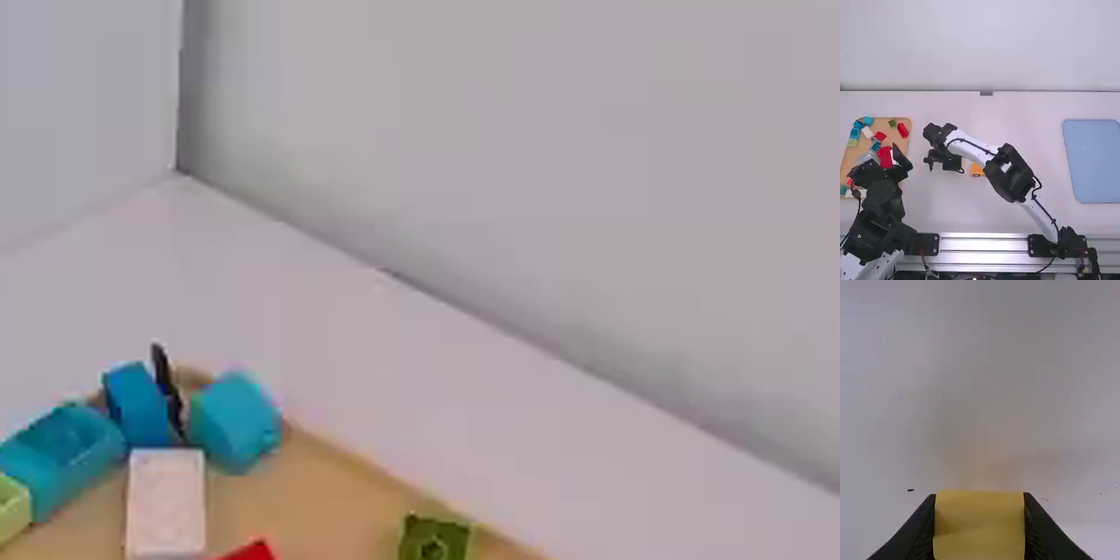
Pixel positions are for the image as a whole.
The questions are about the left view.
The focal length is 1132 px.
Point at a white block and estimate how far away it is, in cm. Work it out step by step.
Location: (168, 509)
Opposite edges: (126, 507), (206, 507)
Size in pixels = 206 - 126 = 80 px
Physical size ≈ 3.4 cm
Depth = focal length × physical size / size in pixels = 1132 × 3.4 / 80 = 48.1 cm
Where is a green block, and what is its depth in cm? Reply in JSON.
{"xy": [428, 550], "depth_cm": 49.8}
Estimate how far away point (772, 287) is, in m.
0.626
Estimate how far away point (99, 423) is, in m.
0.508
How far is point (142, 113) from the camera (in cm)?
70.1
